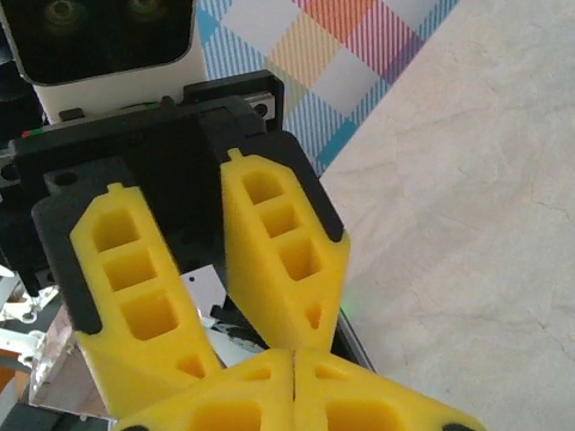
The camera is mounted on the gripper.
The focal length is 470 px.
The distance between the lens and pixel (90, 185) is 12.3 cm.
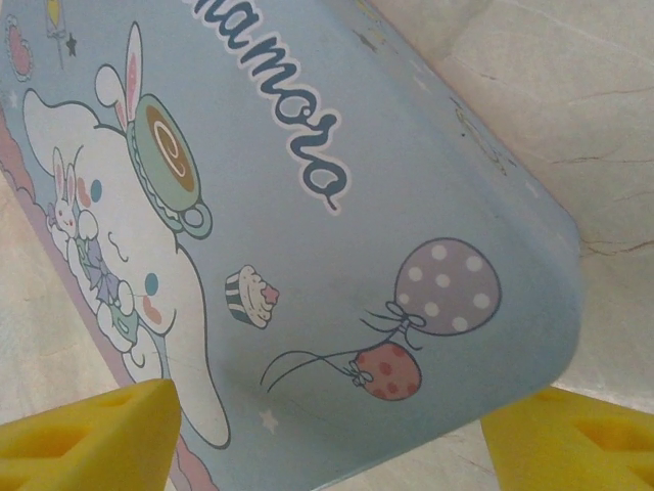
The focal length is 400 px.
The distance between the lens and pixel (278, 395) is 9.2 cm.
